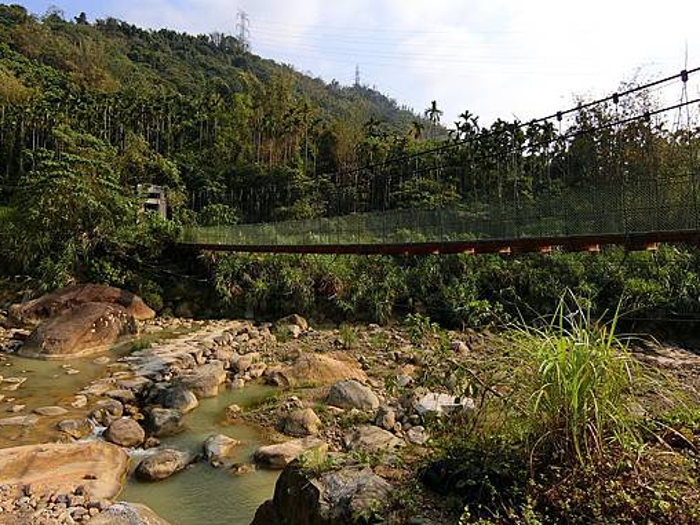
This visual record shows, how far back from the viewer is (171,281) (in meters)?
12.5

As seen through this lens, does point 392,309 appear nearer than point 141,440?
No

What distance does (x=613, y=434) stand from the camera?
63.1 inches

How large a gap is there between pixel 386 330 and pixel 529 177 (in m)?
6.60

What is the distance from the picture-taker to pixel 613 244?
16.2 ft

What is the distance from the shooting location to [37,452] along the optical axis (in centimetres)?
384

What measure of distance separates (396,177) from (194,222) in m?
6.95

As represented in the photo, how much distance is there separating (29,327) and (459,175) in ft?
44.7

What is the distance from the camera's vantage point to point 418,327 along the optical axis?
2.84 m

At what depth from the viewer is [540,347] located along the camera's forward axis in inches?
67.0

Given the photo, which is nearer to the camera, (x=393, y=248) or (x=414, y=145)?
(x=393, y=248)

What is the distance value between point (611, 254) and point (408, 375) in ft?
19.6

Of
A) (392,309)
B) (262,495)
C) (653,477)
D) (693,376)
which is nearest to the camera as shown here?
(653,477)

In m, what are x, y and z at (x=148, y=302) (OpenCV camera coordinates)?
(-4.37, 0.86, 11.30)

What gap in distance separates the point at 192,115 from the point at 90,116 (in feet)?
15.6

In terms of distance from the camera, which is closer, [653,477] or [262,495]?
[653,477]

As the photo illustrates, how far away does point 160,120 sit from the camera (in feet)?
78.7

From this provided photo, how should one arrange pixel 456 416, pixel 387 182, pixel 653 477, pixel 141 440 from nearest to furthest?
pixel 653 477 → pixel 456 416 → pixel 141 440 → pixel 387 182

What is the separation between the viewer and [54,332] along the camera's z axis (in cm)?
776

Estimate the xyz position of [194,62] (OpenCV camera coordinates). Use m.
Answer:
(-12.56, -16.20, 41.60)

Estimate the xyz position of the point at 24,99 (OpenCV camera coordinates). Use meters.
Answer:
(-12.69, -6.34, 20.07)

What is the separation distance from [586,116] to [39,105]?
1892 centimetres

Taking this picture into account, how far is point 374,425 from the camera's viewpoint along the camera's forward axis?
4.65m
